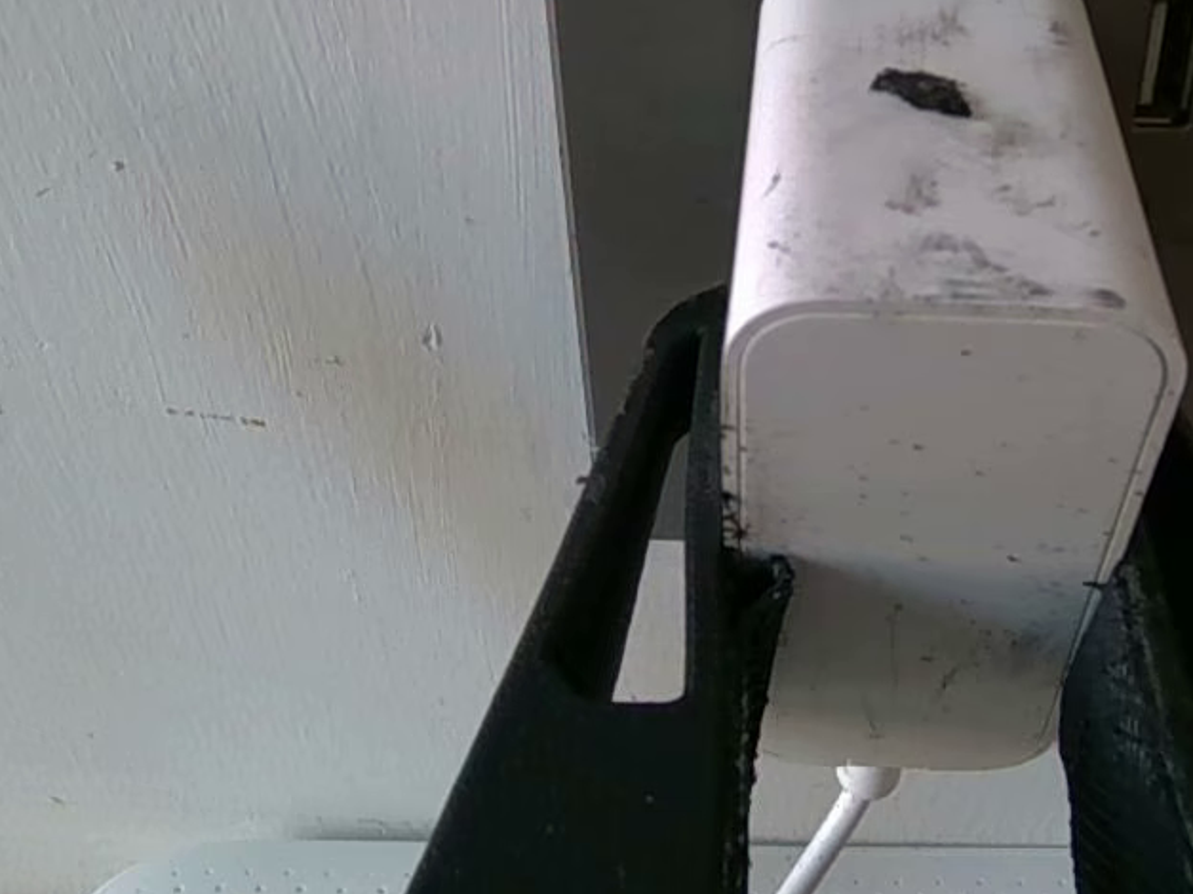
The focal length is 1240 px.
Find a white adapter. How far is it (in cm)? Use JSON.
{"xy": [952, 368], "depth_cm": 8.5}
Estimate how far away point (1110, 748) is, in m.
0.089
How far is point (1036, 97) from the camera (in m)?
0.101
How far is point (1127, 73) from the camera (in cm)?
13.0
